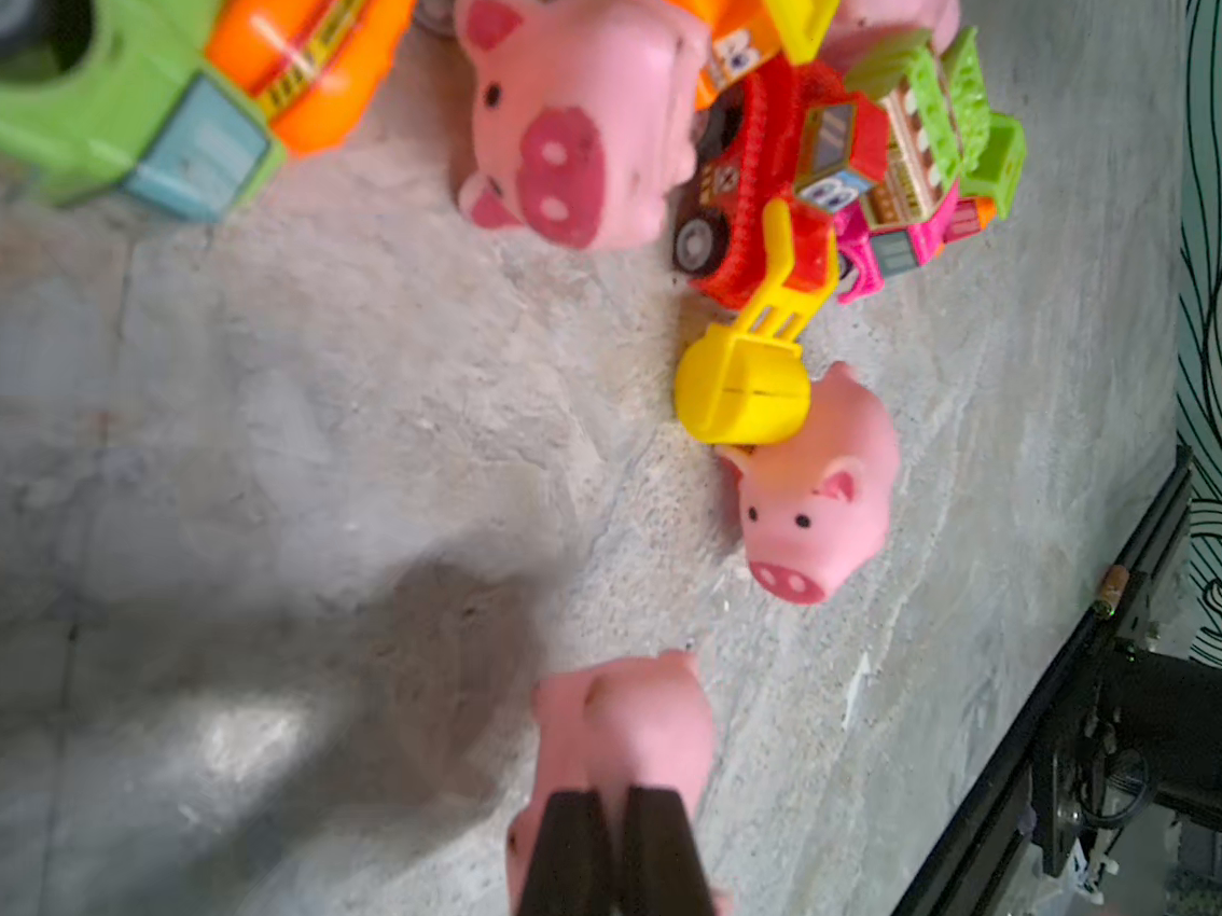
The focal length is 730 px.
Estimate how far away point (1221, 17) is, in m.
0.522
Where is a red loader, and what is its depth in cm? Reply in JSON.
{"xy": [754, 206], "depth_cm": 13.7}
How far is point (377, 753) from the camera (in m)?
0.109
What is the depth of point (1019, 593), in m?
0.312
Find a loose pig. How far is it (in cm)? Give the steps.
Location: (813, 496)
Edge pixels: (743, 545), (897, 434)
Size in the image = √((897 - 743)² + (545 - 434)²) = 190 px
Physical size ≈ 4.0 cm
Depth = focal length · physical size / size in the image = 730 · 4.0 / 190 = 15.4 cm
